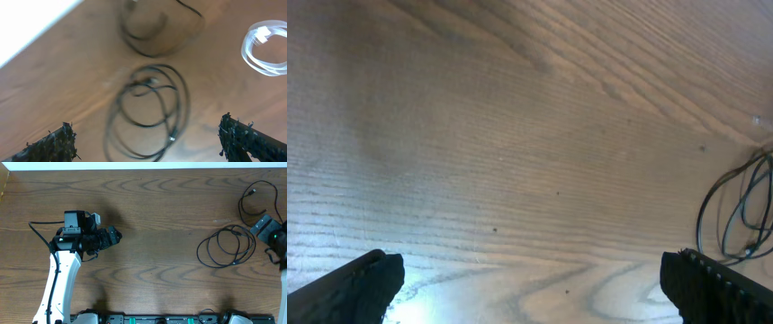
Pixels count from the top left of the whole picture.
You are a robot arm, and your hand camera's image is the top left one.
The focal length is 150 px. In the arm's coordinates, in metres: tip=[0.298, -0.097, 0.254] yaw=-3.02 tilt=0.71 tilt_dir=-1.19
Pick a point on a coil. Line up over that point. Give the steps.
Coil: at (147, 108)
Going straight down, the gripper lands at: (166, 123)
Error right in the picture ~ -0.043 m
Error up in the picture ~ 0.034 m
Picture right, in the arm's axes = (cos(yaw), sin(yaw)) = (cos(-3.02), sin(-3.02)) = (-0.993, -0.121)
Picture up, in the arm's axes = (-sin(yaw), cos(yaw)) = (0.121, -0.993)
Move = error right * picture right + error up * picture up = -0.043 * (-0.993, -0.121) + 0.034 * (0.121, -0.993) = (0.047, -0.029) m
New position = tip + move = (0.298, -0.097) + (0.047, -0.029) = (0.345, -0.126) m
Length of the move = sqrt(0.047**2 + (-0.029)**2) = 0.055 m
Lined up before moving (within 0.02 m)? 0.055 >= 0.02, so no
